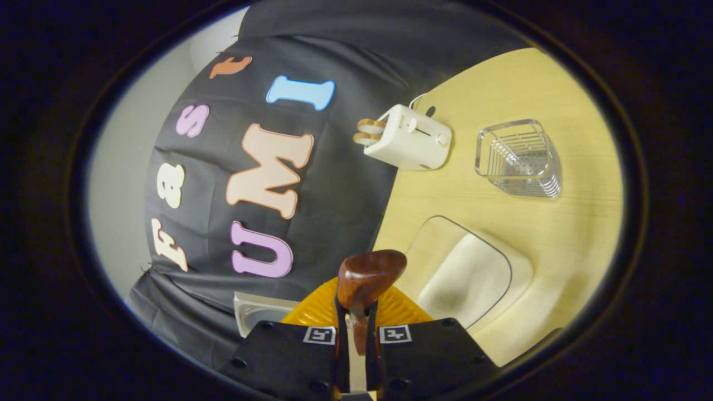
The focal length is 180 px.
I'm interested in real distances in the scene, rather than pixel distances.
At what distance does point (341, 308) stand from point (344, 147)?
0.639m

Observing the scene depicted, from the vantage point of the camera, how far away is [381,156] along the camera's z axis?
42.7 centimetres

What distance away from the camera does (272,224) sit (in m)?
0.643

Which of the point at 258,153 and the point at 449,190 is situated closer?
the point at 449,190

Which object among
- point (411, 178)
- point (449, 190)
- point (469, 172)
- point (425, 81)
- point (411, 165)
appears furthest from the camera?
point (425, 81)

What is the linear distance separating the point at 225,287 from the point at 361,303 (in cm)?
92.9

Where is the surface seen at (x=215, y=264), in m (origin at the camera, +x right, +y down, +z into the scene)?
(-0.691, 0.330, 0.614)

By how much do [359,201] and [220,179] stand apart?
587mm

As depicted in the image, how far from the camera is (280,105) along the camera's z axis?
1.827 ft

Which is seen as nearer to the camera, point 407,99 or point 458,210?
point 458,210

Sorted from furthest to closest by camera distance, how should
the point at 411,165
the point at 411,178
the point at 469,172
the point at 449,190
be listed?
1. the point at 411,178
2. the point at 411,165
3. the point at 449,190
4. the point at 469,172

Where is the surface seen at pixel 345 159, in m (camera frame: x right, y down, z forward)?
(-0.044, -0.195, 0.652)

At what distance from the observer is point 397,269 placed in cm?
7.8

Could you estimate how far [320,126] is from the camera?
23.91 inches

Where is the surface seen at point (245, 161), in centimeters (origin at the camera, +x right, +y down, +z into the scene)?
(-43.4, -19.3, 57.5)

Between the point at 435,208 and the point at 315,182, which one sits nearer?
the point at 435,208

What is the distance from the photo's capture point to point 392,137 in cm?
31.8

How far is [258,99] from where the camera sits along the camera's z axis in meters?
0.529

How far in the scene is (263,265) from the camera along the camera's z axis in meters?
0.662

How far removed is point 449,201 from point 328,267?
0.577 m

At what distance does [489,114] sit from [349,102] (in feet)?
1.735

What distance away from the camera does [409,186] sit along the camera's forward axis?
0.534m

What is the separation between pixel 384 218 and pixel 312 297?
0.563 m
